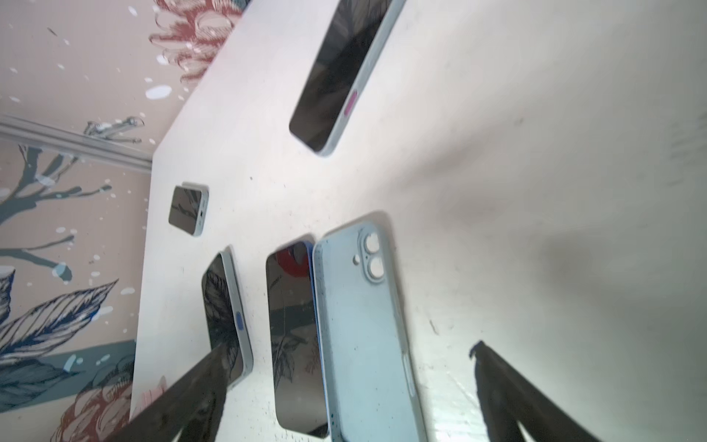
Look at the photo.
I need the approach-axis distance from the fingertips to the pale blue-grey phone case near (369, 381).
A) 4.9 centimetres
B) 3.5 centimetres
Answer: A)
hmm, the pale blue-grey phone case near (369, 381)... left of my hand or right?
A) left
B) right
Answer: B)
